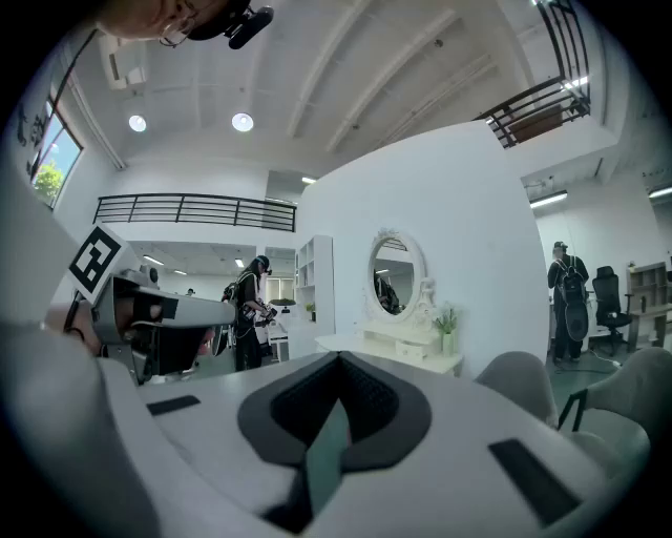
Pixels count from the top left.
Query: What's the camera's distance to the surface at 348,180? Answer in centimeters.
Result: 181.0 cm
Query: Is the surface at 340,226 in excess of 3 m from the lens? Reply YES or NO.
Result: NO
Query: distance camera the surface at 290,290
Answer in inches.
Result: 180.4 in
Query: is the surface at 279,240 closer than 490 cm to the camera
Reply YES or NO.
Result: YES
